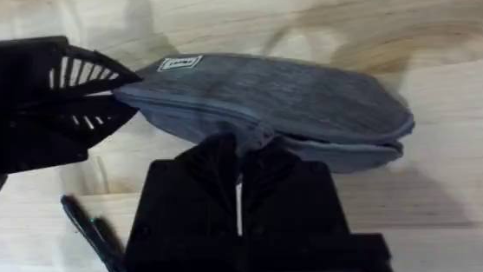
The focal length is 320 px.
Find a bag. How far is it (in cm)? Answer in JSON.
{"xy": [302, 98], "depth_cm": 21.5}
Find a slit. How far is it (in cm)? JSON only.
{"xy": [345, 142], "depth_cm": 19.4}
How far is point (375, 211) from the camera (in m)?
0.282
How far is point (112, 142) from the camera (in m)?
0.352
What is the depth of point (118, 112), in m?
0.239
